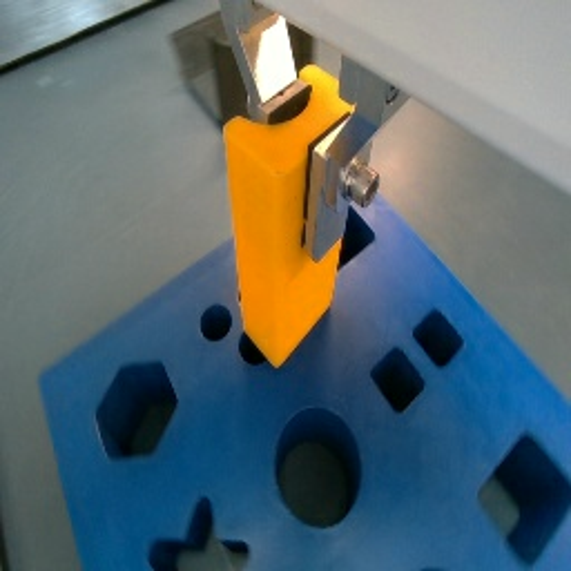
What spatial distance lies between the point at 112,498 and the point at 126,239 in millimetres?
180

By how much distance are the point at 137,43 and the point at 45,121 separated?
13.7 centimetres

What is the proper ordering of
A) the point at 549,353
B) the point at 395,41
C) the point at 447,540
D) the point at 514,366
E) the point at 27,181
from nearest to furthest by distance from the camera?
the point at 395,41, the point at 447,540, the point at 514,366, the point at 549,353, the point at 27,181

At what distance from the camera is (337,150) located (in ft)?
0.368

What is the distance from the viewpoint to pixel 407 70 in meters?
0.069

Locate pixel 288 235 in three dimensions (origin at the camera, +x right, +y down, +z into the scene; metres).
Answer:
(0.004, -0.015, 0.135)

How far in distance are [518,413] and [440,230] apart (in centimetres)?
14.7

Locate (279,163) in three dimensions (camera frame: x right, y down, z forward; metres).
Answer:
(0.000, -0.031, 0.116)

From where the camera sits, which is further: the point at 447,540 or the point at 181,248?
the point at 181,248

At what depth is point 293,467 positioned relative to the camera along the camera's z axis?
8.58 inches

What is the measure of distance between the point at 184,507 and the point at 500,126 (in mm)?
168

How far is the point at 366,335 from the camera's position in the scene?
0.203 m

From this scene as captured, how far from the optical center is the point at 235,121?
12.4cm

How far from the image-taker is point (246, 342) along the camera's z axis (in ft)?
0.691

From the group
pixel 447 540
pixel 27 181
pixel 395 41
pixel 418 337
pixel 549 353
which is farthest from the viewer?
pixel 27 181

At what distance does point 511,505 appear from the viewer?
208 mm

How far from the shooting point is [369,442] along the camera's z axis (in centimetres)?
17.7

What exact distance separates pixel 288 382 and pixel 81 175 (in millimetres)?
274

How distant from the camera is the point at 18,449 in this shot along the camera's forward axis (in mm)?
227

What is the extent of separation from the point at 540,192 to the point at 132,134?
39.9 centimetres

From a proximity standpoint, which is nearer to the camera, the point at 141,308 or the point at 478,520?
the point at 478,520

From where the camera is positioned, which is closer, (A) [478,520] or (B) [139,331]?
(A) [478,520]

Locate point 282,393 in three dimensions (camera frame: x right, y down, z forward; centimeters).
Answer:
(0.2, 4.3, 18.9)
